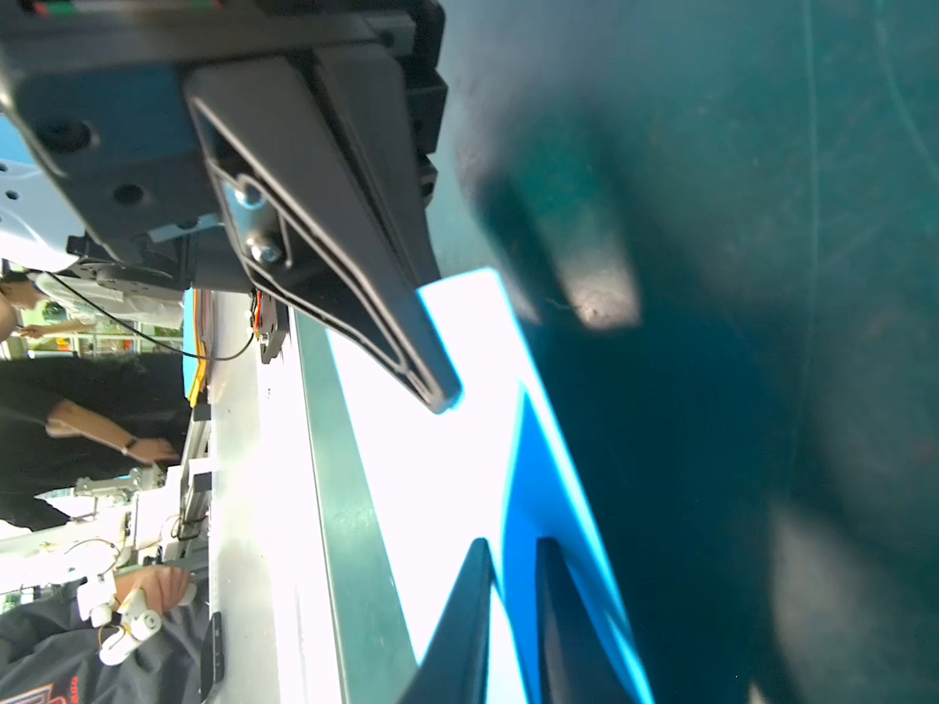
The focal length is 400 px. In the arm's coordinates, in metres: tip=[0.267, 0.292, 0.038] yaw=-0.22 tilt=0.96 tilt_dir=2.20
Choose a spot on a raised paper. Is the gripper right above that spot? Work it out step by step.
Raised paper: at (544, 471)
Going straight down, the gripper lands at: (505, 571)
Error right in the picture ≈ 0.008 m
Error up in the picture ≈ 0.022 m
Picture right, in the arm's axes = (cos(yaw), sin(yaw)) = (cos(-0.22), sin(-0.22)) = (0.976, -0.218)
Picture up, in the arm's axes = (-sin(yaw), cos(yaw)) = (0.218, 0.976)
Move = error right * picture right + error up * picture up = 0.008 * (0.976, -0.218) + 0.022 * (0.218, 0.976) = (0.013, 0.020) m
Goal = tip + move = (0.267, 0.292) + (0.013, 0.020) = (0.280, 0.312) m
Distance to move = sqrt(0.013^2 + 0.020^2) = 0.024 m
Lined up (within 0.02 m)? 0.024 >= 0.02, so no
